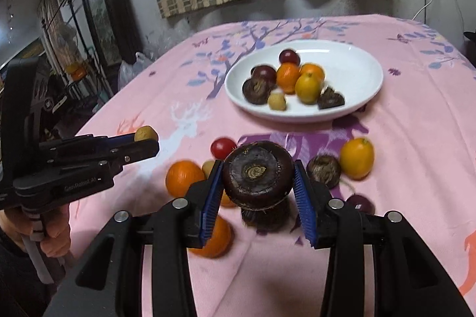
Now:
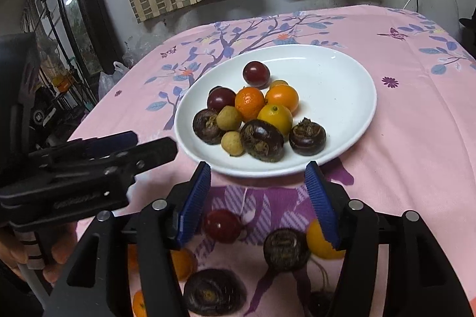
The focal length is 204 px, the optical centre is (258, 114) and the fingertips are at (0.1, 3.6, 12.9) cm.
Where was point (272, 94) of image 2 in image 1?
[305, 70]
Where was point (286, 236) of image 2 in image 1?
[325, 158]
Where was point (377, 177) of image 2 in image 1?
[385, 128]
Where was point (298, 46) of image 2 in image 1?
[321, 42]
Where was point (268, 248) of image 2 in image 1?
[311, 167]
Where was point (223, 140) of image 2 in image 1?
[270, 97]
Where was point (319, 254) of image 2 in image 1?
[350, 175]
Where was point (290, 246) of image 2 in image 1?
[328, 164]
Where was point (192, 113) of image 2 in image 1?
[239, 82]
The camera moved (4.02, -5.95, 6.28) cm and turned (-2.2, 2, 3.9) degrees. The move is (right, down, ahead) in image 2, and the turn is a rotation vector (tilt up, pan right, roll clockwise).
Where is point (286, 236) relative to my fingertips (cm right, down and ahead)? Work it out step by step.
Match in image 1: (325, 158)
Lens distortion: too large to triangulate
Estimated depth ≈ 13.0 cm
Right of the camera ≈ 2.0 cm
Down from the camera ≈ 9.1 cm
From the fingertips = (right, down, depth) − fingertips = (2.0, 9.1, 13.0) − (0.1, 3.6, 12.9) = (1.9, 5.5, 0.1) cm
Is that point where the fingertips would close? no
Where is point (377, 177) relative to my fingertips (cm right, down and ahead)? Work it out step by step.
Match in image 1: (385, 128)
Lens distortion: too large to triangulate
Estimated depth ≈ 15.7 cm
Right of the camera ≈ 10.8 cm
Down from the camera ≈ 5.8 cm
From the fingertips = (right, down, depth) − fingertips = (10.8, 5.8, 15.7) − (0.1, 3.6, 12.9) = (10.7, 2.2, 2.8) cm
Is that point where the fingertips would close? no
